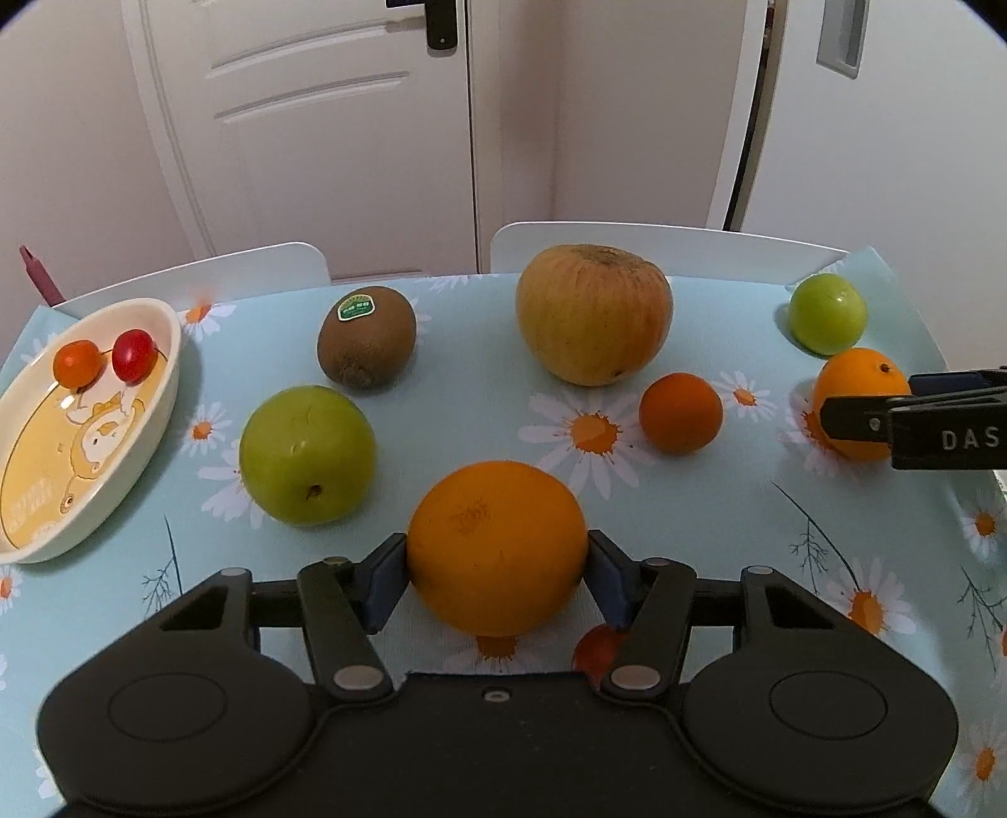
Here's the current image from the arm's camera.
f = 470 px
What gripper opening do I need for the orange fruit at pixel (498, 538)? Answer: The estimated width of the orange fruit at pixel (498, 538) is 5.3 centimeters.
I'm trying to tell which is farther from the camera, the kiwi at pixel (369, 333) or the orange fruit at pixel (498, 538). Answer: Between the kiwi at pixel (369, 333) and the orange fruit at pixel (498, 538), the one lying at greater depth is the kiwi.
